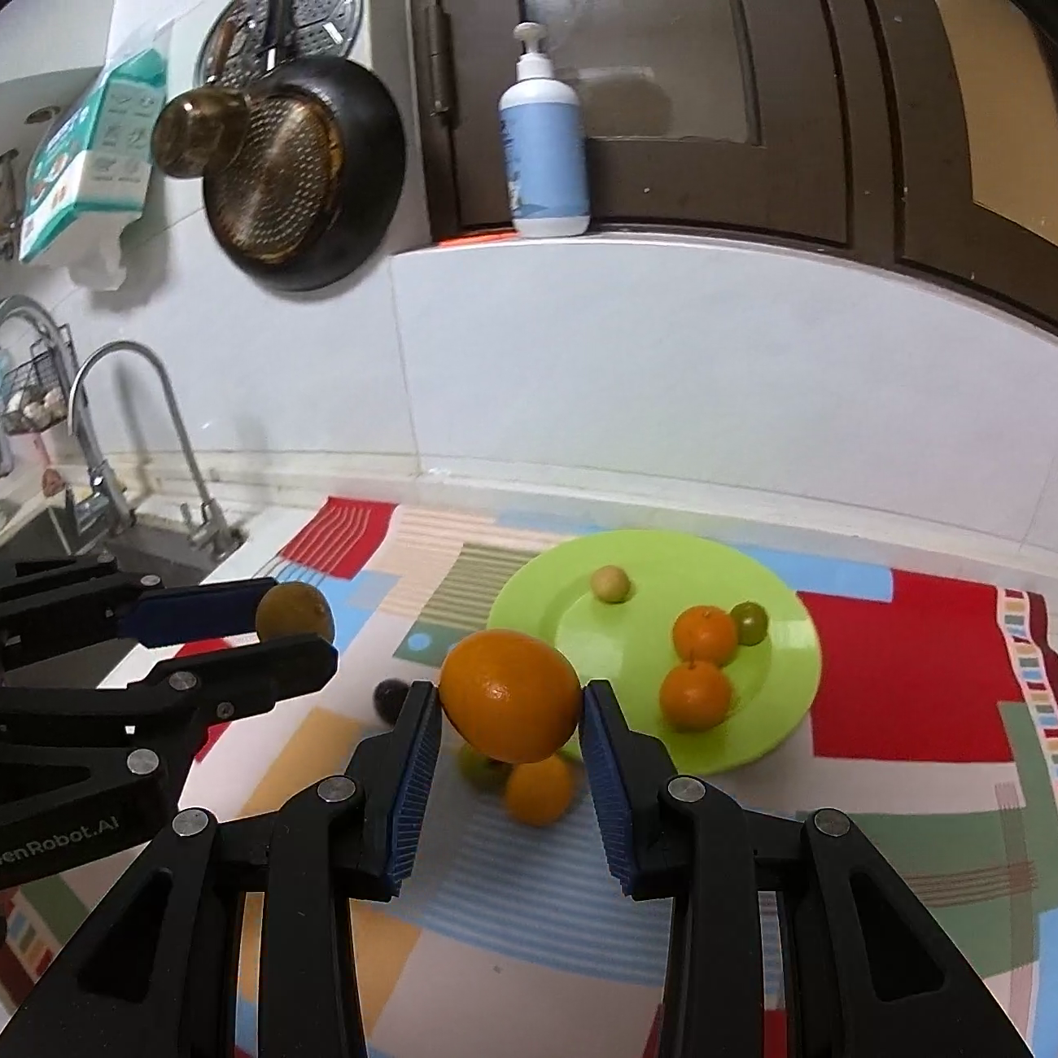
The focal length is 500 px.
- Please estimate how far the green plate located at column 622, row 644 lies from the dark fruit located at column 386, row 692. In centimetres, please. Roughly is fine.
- 15 cm.
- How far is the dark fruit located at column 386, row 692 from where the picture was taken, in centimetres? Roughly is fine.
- 28 cm.
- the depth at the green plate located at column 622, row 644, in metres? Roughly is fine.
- 0.32 m.
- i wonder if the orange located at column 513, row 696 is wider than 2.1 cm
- Yes.
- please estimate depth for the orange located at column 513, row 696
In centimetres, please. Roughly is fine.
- 10 cm.
